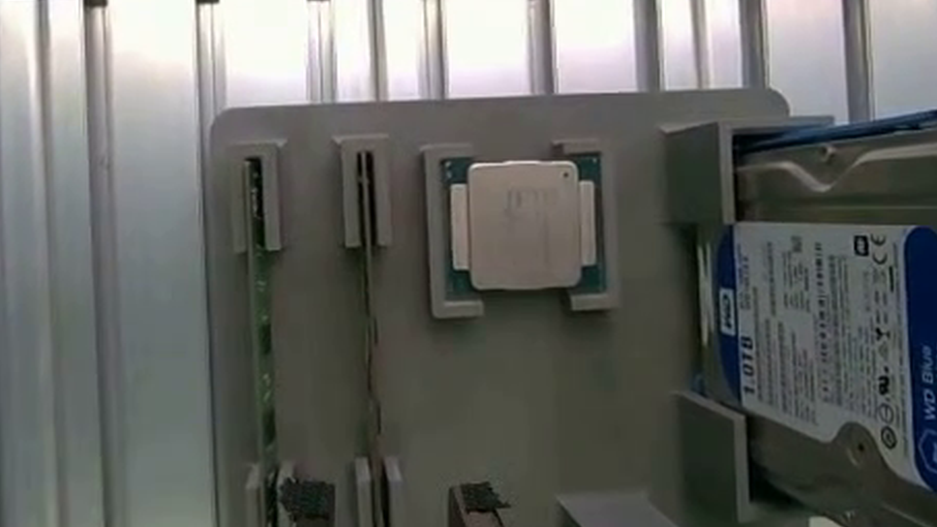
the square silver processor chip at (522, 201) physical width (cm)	4
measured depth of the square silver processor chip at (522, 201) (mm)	274
